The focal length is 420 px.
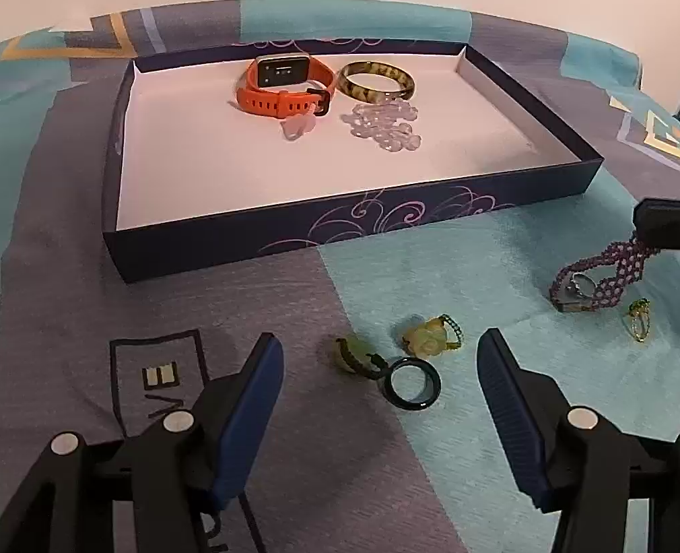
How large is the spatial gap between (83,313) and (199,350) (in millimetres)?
58

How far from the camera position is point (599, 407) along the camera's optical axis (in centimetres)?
15.6

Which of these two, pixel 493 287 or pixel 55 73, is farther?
pixel 55 73

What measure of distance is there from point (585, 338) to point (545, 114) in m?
0.18

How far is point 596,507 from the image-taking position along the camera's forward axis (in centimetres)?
5.1

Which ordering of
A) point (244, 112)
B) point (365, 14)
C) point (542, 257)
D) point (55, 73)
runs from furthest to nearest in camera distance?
1. point (365, 14)
2. point (55, 73)
3. point (244, 112)
4. point (542, 257)

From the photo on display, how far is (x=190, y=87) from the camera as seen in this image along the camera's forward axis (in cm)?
27.5

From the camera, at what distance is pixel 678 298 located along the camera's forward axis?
20.1 centimetres

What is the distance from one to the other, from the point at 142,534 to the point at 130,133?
9.82 inches

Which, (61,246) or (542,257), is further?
(542,257)

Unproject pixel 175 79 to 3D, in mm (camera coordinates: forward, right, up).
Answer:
(269, -128, 143)

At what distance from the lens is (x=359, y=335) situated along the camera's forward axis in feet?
0.56

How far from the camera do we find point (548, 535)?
12.1 cm

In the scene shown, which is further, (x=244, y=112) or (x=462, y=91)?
(x=462, y=91)

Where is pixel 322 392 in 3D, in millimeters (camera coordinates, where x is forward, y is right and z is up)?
(154, -7, -44)

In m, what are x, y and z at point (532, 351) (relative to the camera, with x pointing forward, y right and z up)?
(0.173, 0.087, -0.036)

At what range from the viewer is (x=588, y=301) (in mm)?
187

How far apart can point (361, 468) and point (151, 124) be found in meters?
0.24

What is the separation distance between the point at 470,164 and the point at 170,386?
8.66 inches

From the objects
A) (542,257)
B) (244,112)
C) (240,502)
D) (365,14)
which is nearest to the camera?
(240,502)

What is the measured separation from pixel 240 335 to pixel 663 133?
0.51 meters

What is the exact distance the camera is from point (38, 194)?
0.638 feet

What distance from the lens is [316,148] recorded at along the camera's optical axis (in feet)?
0.80
